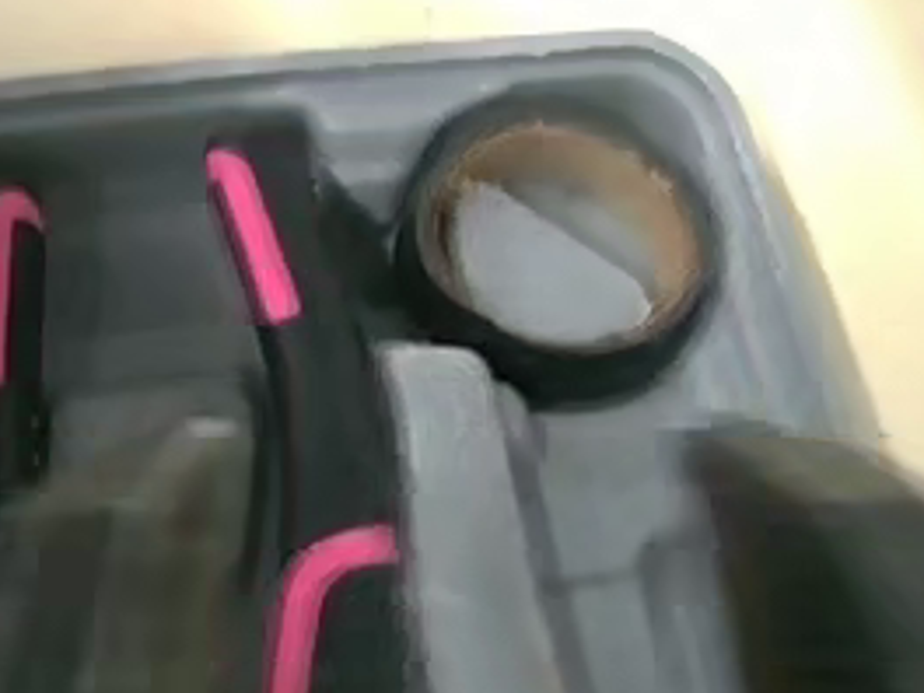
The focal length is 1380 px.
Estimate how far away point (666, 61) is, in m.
0.195
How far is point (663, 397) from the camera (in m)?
0.180
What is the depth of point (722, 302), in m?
0.187
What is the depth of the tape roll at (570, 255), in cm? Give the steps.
True span: about 4.3 cm
Endpoints: (420, 157), (692, 335)
Apparent span = sqrt((692 - 420)^2 + (335 - 157)^2) = 325 px
Depth = focal length * true span / apparent span = 1380 * 4.3 / 325 = 18.3 cm
